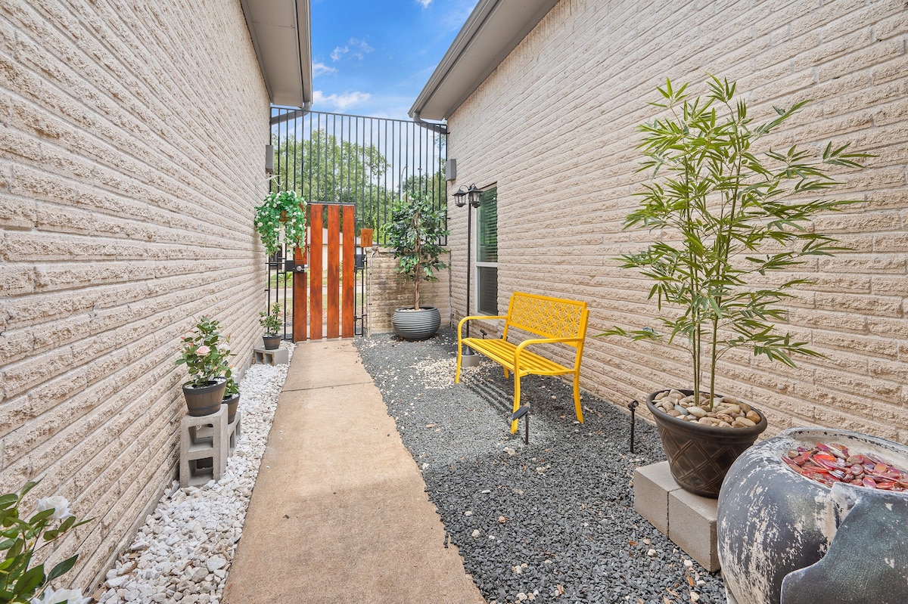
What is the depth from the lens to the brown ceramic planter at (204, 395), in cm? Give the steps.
Opposite edges: (182, 390), (226, 381)
Actual span parallel to the image plane: about 23.8 cm
Span in pixels = sqrt((226 - 182)^2 + (390 - 381)^2) = 45 px
Focal length: about 380 px
Depth = focal length * actual span / span in pixels = 380 * 23.8 / 45 = 201.0 cm
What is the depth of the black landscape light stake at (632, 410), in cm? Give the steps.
Opposite edges: (635, 399), (630, 452)
Actual span parallel to the image plane: about 31.7 cm
Span in pixels = sqrt((635 - 630)^2 + (452 - 399)^2) = 53 px
Depth = focal length * actual span / span in pixels = 380 * 31.7 / 53 = 227.3 cm
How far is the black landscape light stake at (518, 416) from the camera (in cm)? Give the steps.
Opposite edges: (527, 402), (525, 444)
Actual span parallel to the image plane: about 26.9 cm
Span in pixels = sqrt((527 - 525)^2 + (444 - 402)^2) = 42 px
Depth = focal length * actual span / span in pixels = 380 * 26.9 / 42 = 243.4 cm
